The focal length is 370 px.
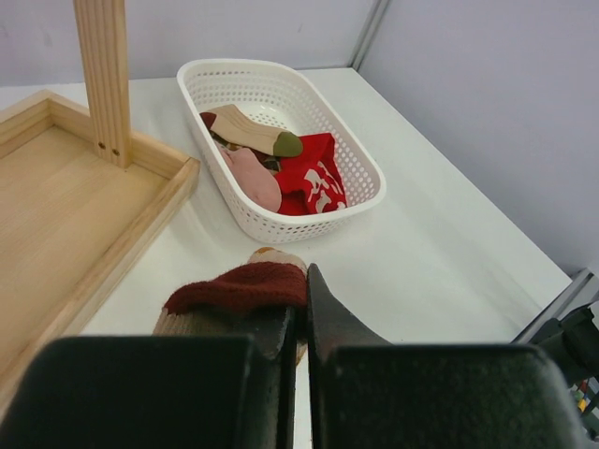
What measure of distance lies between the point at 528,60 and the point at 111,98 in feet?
2.372

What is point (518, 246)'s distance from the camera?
69.8 centimetres

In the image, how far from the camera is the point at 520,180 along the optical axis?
765 mm

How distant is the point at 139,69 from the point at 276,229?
1.446ft

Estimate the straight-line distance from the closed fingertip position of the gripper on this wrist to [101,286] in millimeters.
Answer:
301

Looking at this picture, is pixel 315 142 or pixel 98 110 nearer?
pixel 98 110

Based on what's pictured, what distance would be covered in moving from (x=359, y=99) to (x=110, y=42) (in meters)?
0.596

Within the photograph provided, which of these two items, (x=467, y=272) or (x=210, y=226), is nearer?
(x=210, y=226)

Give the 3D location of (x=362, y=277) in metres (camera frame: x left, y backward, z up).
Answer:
(-0.084, -0.531, -0.074)

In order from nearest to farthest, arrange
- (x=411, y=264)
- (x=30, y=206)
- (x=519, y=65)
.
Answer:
(x=30, y=206), (x=411, y=264), (x=519, y=65)

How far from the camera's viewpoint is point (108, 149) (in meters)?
0.491

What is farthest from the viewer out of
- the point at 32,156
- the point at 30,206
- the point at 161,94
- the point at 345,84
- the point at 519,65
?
the point at 345,84

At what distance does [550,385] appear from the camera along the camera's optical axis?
1.24 inches

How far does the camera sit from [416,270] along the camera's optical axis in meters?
0.572

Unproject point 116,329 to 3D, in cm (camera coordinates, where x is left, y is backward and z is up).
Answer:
(19.8, -38.3, -10.9)

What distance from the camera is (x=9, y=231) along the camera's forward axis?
1.332 feet

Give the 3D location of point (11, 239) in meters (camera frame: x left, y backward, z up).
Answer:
(0.324, -0.401, -0.015)

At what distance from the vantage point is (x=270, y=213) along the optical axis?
433mm

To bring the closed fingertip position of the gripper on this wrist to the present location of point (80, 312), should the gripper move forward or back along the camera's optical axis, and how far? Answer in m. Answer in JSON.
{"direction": "forward", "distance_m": 0.198}

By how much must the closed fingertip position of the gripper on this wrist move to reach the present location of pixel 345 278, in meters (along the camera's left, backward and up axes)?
(-0.060, -0.370, -0.055)

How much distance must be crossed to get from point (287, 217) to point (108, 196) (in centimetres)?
24.0

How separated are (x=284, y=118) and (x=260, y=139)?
5.30 inches

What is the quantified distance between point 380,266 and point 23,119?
0.523m

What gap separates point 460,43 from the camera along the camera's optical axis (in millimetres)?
773

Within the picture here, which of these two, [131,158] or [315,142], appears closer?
[131,158]

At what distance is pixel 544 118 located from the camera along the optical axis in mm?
697

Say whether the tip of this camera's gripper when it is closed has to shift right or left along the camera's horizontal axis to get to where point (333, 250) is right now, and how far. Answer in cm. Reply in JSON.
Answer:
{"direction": "right", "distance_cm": 4.5}
